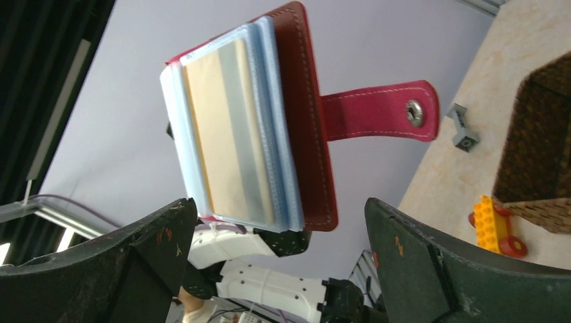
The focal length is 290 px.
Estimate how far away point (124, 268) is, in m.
0.083
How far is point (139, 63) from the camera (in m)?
0.803
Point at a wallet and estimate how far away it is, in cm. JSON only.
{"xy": [272, 195], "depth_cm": 13.4}
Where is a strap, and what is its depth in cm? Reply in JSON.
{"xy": [365, 111], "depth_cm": 11.9}
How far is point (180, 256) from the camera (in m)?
0.126
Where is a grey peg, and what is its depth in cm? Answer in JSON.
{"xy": [466, 138], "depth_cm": 54.9}
